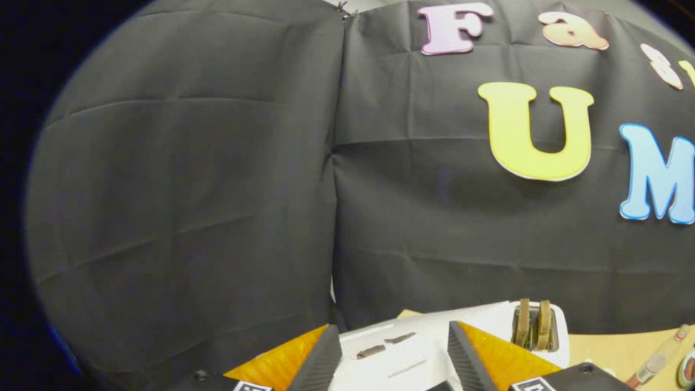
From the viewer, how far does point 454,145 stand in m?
0.655

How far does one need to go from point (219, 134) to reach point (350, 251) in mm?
618

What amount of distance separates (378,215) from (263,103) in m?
0.564

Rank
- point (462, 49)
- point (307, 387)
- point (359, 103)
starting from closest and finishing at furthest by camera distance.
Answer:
point (307, 387)
point (462, 49)
point (359, 103)

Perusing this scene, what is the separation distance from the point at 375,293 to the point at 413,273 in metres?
0.177

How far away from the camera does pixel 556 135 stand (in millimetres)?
470

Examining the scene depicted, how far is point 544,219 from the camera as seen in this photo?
491mm

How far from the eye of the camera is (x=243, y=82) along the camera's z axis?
65.2 cm

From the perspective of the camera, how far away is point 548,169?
482 millimetres

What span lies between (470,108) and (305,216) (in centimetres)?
65.7

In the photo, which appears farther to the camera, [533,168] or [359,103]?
[359,103]

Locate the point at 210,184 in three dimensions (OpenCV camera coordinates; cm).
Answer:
(-38.7, -4.5, 62.0)

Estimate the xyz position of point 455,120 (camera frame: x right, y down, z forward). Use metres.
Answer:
(0.308, -0.261, 0.652)

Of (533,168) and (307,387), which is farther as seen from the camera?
(533,168)

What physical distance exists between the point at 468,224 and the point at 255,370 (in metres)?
0.662

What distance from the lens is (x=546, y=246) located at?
1.587 feet

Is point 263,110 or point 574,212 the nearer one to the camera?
point 574,212

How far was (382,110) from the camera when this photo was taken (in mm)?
806

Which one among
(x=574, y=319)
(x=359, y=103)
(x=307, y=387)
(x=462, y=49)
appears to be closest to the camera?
(x=307, y=387)

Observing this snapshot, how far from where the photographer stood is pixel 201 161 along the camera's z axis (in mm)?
594

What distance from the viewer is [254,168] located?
28.01 inches

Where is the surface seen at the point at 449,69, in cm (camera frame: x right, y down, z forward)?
(30.7, -48.3, 66.6)

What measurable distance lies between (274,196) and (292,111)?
32.8 cm
